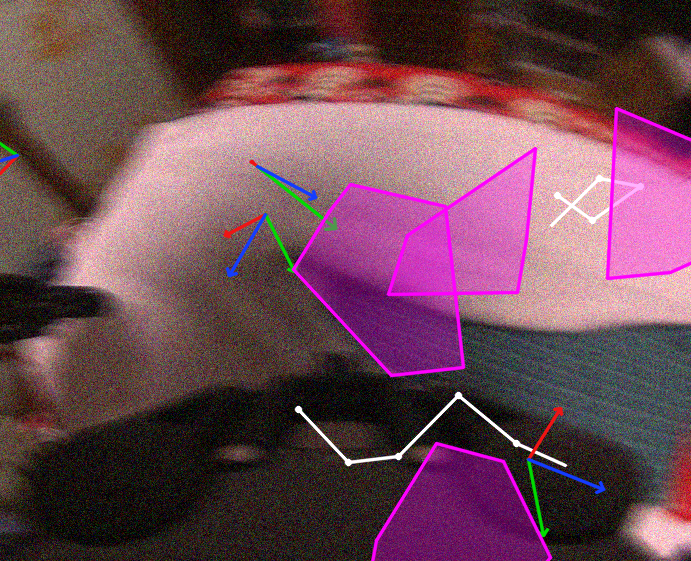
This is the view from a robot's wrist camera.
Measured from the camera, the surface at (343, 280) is 0.23 m away.
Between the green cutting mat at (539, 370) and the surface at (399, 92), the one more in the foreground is the green cutting mat at (539, 370).
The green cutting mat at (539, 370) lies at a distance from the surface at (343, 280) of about 0.15 m.
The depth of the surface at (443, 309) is 0.20 m.
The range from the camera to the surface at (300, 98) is 0.37 m.
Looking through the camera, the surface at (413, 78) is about 0.34 m away.
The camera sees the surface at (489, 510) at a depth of 0.04 m.
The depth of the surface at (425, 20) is 1.00 m.
